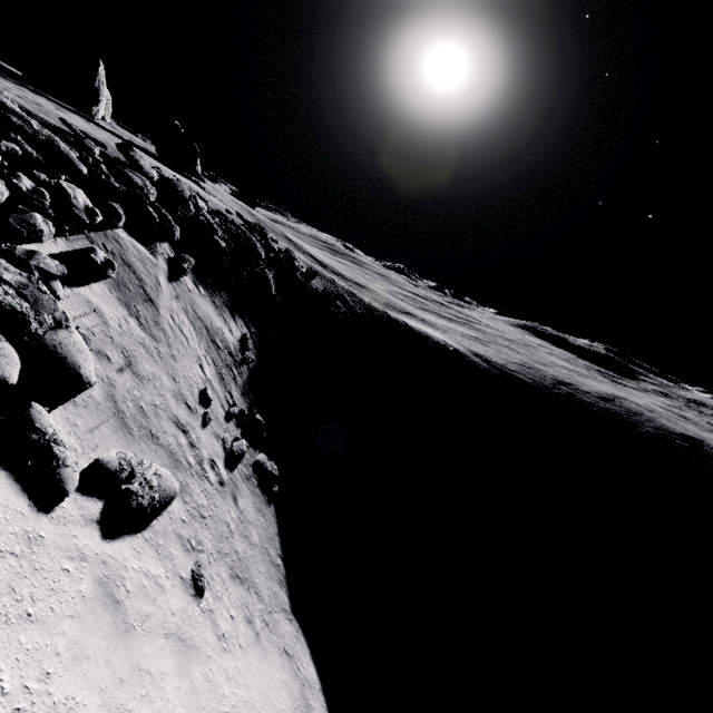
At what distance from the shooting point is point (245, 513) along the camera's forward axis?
42.0ft

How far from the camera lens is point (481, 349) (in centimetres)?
6744

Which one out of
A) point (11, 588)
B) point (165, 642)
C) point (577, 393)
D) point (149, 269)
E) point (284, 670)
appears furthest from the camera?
point (577, 393)

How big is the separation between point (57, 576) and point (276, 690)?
7.52 meters

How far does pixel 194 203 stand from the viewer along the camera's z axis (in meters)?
19.2

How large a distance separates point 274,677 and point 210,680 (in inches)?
118

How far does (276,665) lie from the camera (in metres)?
10.7

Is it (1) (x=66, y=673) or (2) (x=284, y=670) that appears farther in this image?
(2) (x=284, y=670)

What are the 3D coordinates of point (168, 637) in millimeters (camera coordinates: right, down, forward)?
(-4069, 6097, 7727)

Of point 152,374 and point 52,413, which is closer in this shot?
point 52,413

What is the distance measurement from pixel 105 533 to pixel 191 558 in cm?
270

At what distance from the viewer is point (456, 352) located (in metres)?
48.6

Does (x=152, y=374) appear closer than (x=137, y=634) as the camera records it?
No

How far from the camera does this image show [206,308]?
16.3 meters

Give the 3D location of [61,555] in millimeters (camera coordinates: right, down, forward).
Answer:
(-5298, 3576, 6410)

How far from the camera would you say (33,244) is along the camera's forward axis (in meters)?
9.46

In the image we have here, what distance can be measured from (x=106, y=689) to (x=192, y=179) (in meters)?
61.6

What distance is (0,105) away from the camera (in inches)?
421

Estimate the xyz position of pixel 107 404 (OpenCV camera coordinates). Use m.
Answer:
(-6.41, 1.25, 9.17)

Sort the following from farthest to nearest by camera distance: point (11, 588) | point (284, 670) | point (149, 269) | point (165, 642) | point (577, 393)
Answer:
point (577, 393) > point (149, 269) > point (284, 670) > point (165, 642) > point (11, 588)

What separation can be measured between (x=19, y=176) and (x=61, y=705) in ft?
38.7

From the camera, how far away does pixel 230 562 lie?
10.9m

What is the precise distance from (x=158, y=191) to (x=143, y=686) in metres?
19.3
